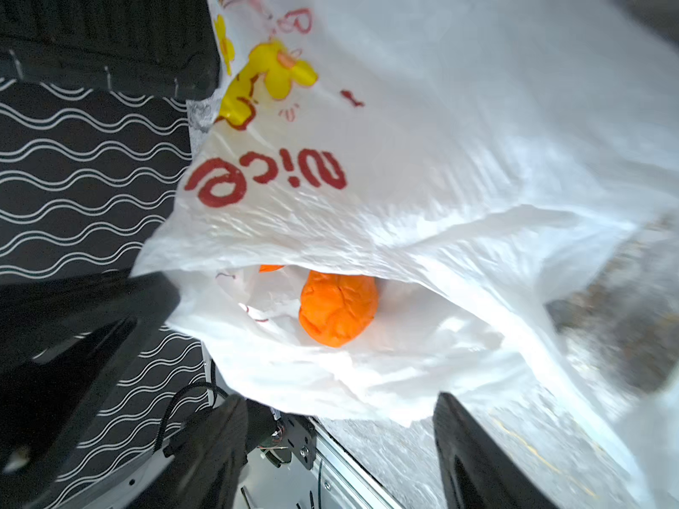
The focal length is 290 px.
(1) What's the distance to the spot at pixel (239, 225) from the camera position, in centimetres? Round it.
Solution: 14 cm
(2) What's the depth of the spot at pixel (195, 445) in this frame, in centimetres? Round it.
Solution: 7 cm
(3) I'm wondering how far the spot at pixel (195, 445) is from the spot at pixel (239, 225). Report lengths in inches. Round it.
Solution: 3 in
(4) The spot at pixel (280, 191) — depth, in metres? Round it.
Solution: 0.14 m
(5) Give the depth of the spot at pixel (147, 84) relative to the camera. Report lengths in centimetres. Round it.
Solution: 34 cm
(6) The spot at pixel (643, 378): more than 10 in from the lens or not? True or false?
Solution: false
